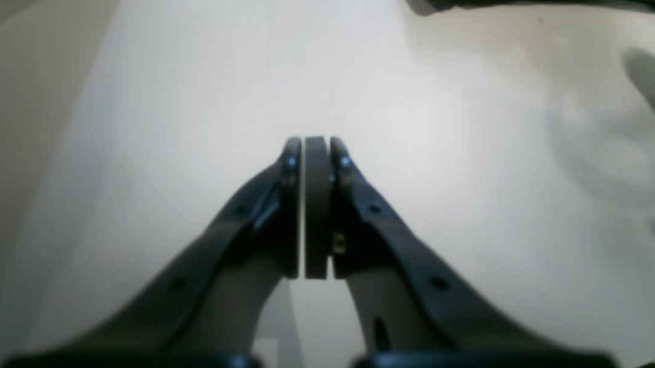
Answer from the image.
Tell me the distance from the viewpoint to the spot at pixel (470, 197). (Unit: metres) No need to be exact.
Seen from the camera, the spot at pixel (470, 197) lies at a depth of 0.22 m.
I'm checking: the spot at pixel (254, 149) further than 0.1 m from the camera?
Yes.
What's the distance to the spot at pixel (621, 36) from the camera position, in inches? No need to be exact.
The spot at pixel (621, 36) has a depth from the camera of 9 in.
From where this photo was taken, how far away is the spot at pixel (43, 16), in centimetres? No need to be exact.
The camera sees the spot at pixel (43, 16) at a depth of 28 cm.
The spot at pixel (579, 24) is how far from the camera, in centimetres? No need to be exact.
Seen from the camera, the spot at pixel (579, 24) lies at a depth of 23 cm.
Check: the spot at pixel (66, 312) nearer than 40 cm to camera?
Yes.
